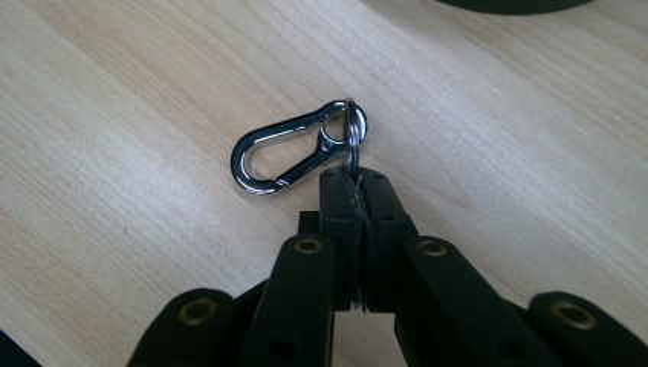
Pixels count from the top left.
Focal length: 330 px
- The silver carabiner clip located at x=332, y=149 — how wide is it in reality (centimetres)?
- 2.0 cm
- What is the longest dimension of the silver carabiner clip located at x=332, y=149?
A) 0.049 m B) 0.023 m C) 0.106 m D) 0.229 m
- A) 0.049 m
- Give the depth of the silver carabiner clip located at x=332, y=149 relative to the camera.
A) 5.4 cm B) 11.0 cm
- B) 11.0 cm
